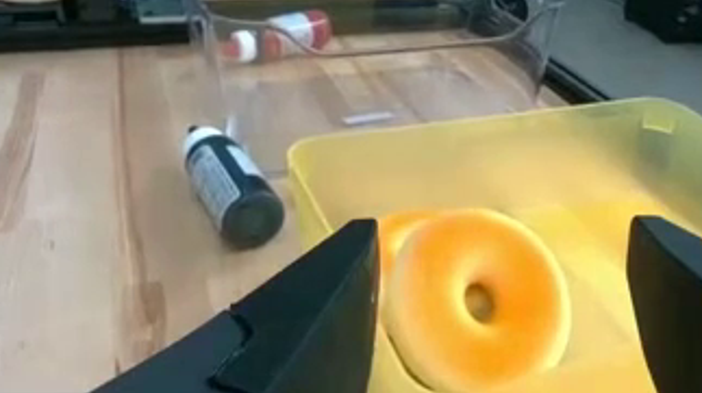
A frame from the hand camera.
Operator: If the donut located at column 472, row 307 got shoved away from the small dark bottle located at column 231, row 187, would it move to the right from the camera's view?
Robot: Yes.
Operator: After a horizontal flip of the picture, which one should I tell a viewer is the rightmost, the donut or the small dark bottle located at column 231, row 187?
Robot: The small dark bottle.
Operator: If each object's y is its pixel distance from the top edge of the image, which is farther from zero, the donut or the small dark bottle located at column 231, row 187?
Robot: The donut.
